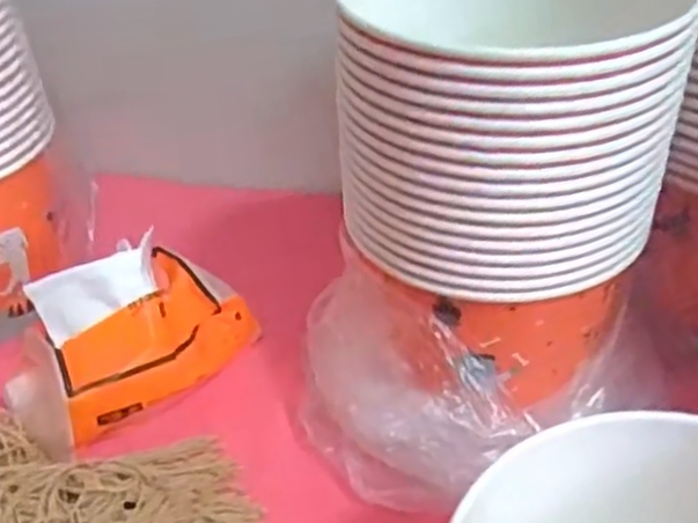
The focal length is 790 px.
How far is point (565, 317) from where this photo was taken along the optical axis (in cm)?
40.4

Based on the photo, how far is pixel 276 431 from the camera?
0.50 m

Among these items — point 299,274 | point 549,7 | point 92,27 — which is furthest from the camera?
point 92,27

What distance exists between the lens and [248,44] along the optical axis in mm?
820

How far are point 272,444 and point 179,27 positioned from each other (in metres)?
0.49

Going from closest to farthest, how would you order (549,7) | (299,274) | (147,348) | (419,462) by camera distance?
1. (549,7)
2. (419,462)
3. (147,348)
4. (299,274)

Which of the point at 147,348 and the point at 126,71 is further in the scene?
the point at 126,71

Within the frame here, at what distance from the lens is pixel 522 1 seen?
1.234ft

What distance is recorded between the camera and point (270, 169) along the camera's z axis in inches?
33.55

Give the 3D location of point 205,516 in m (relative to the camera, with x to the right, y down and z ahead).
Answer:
(-0.078, 0.139, 0.427)

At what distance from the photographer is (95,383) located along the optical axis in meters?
0.45

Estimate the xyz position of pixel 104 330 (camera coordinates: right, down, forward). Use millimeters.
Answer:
(-145, 41, 467)

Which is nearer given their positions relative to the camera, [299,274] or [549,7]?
[549,7]

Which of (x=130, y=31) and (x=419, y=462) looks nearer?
(x=419, y=462)

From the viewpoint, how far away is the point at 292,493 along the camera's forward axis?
473mm

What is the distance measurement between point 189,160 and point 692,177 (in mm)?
542

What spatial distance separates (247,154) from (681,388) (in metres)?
0.50

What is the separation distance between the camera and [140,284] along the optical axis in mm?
472

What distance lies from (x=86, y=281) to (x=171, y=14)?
0.42m

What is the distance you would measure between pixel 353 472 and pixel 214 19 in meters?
0.53

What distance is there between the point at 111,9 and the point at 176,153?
15.5 centimetres

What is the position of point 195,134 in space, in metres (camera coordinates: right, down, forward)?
(-0.164, -0.135, 0.836)

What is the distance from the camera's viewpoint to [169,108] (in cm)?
82.4
